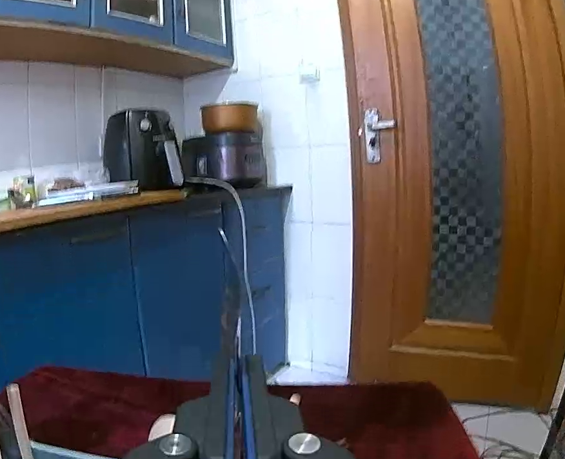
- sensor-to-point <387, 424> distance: 0.369 m
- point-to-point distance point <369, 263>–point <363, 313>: 0.187 m
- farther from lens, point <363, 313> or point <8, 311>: point <363, 313>
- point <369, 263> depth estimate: 1.362 m
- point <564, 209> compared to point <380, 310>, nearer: point <564, 209>
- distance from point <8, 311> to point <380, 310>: 1.167 m
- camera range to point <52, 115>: 1.168 m
